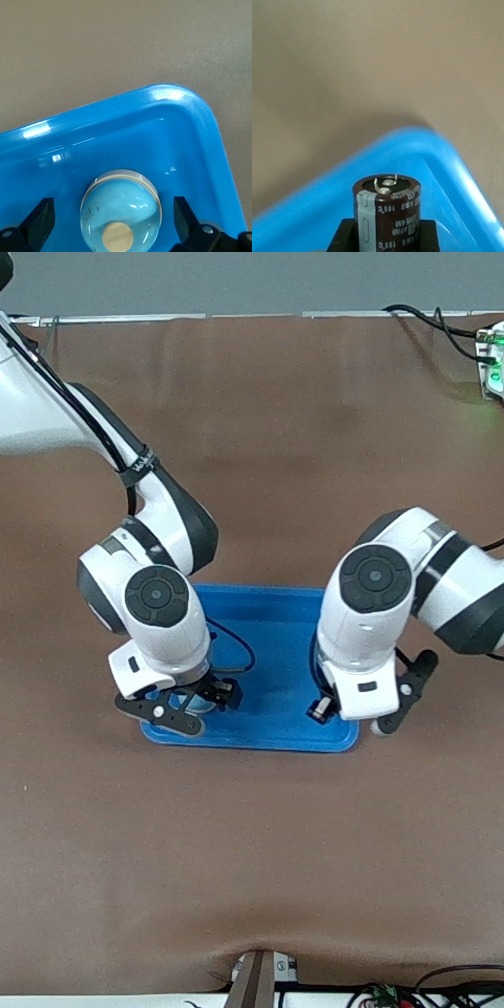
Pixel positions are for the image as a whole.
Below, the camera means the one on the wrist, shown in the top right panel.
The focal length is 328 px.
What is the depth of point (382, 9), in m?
0.248
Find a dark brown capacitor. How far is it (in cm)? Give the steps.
Position in the image: (387, 231)
Edges: (358, 236), (419, 233)
Size in pixels = sqrt((419 - 358)**2 + (236 - 233)**2) = 61 px
Real size ~ 2.6 cm
Depth = focal length * real size / size in pixels = 328 * 2.6 / 61 = 14.0 cm
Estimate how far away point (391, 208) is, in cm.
13.2
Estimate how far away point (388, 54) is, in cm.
25.2
